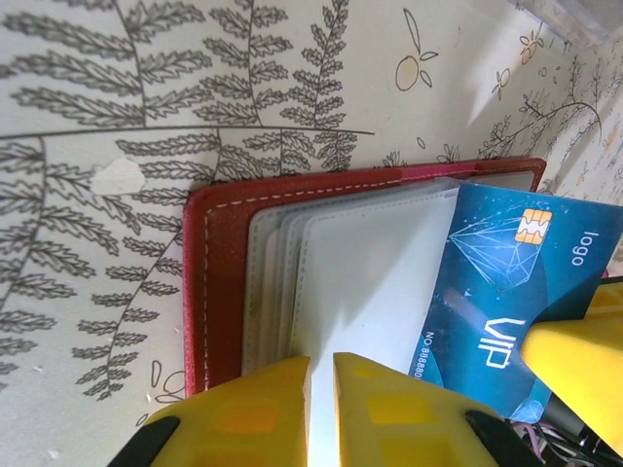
Depth-wise, of the blue credit card seen at (x=506, y=262) and pixel (x=585, y=37), the nearer is the blue credit card seen at (x=506, y=262).
Looking through the camera, pixel (x=496, y=164) is about fourteen centimetres away.
Measured from the camera, pixel (x=305, y=44) is seven centimetres away.
The straight-line distance between pixel (x=553, y=39) and the blue credit card seen at (x=506, y=262) is eight centimetres.
A straight line from pixel (x=585, y=37) to pixel (x=496, y=164) would be seven centimetres long.
The photo places pixel (x=421, y=31) at a depth of nine centimetres.
Of pixel (x=253, y=294) and pixel (x=509, y=249), the one sitting further away is pixel (x=509, y=249).
